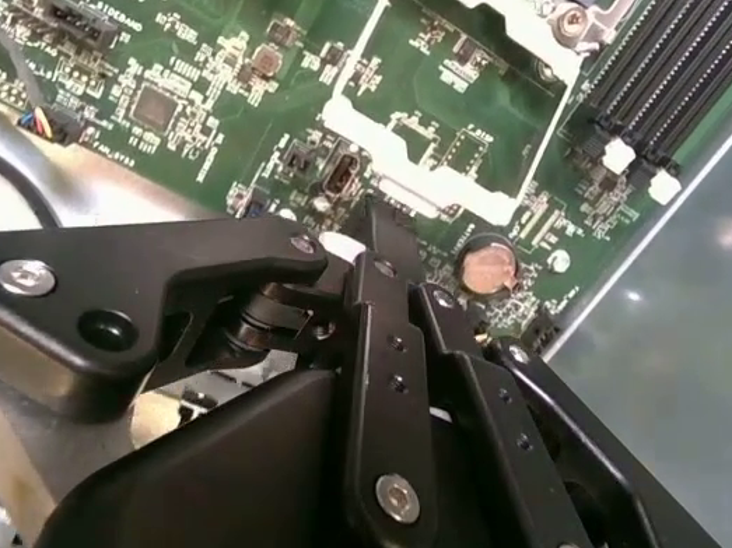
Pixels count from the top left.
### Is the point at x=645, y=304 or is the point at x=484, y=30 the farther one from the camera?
point at x=645, y=304

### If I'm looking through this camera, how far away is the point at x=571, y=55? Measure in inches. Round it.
6

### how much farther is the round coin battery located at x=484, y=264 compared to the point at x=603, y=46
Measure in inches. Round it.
1

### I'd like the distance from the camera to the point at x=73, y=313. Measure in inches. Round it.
3

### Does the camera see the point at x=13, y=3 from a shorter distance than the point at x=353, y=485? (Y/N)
N.

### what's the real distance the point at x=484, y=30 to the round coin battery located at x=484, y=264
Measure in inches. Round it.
3

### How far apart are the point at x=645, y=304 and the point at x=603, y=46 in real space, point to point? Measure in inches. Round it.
3

